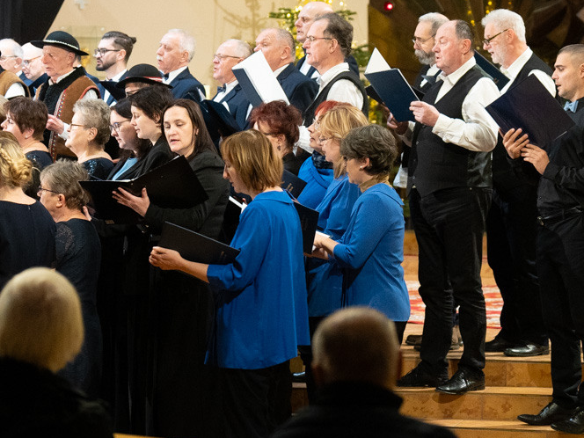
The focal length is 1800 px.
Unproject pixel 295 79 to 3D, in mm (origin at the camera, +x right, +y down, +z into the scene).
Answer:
(24, -834, 10741)

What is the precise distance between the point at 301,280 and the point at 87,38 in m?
15.5

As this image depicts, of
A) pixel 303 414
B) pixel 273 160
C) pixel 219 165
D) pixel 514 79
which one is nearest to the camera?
pixel 303 414

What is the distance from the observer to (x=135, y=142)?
8.43m

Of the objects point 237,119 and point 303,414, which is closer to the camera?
point 303,414

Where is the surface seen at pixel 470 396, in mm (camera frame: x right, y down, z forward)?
(870, 866, 8780)

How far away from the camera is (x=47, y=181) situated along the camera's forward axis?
7.43 m

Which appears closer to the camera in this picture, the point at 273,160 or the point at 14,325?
the point at 14,325

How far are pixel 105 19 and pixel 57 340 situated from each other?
60.0 feet

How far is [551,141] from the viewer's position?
305 inches

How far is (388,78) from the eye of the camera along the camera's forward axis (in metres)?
8.49

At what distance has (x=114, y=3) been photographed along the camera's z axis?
21748mm

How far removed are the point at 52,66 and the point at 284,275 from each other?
5277mm

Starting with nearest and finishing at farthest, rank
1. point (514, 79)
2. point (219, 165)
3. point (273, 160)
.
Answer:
point (273, 160)
point (219, 165)
point (514, 79)

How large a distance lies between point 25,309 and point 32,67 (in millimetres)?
10972

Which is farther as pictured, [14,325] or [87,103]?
[87,103]

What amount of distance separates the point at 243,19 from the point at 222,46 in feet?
30.7

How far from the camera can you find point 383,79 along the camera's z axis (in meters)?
8.54

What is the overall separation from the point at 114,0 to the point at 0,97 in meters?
12.2

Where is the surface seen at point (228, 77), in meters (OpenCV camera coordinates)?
(-0.43, -0.95, 12.05)

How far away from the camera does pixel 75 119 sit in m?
8.65

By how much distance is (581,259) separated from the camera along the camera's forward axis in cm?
776

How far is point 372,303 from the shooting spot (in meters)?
7.43
